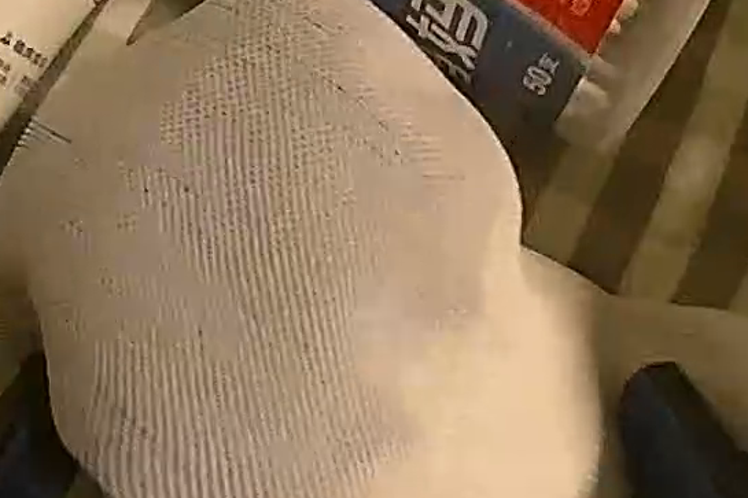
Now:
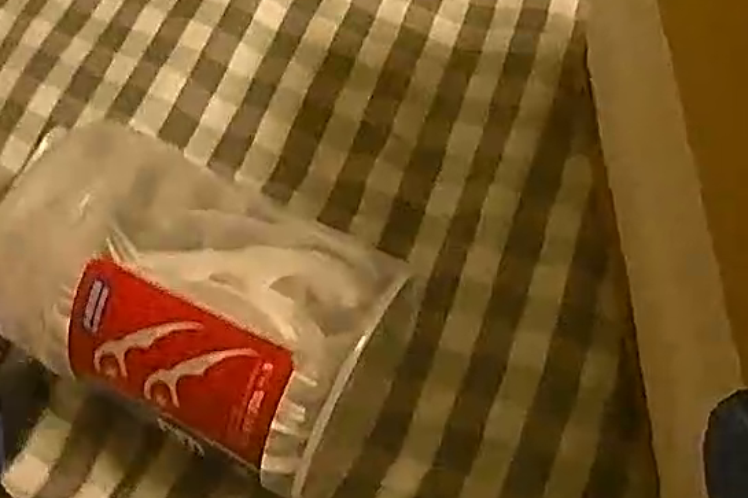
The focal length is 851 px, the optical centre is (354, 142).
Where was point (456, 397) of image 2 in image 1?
out of view
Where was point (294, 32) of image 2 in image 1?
out of view
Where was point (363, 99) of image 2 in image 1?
out of view
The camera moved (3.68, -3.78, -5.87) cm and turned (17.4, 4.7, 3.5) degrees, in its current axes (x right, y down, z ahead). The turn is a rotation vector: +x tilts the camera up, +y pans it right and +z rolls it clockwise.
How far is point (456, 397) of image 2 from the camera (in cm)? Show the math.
Match in image 1: out of view, so can't triangulate
Depth ≈ 19.7 cm
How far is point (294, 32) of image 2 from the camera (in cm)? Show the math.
Match in image 1: out of view, so can't triangulate
Depth ≈ 27.0 cm
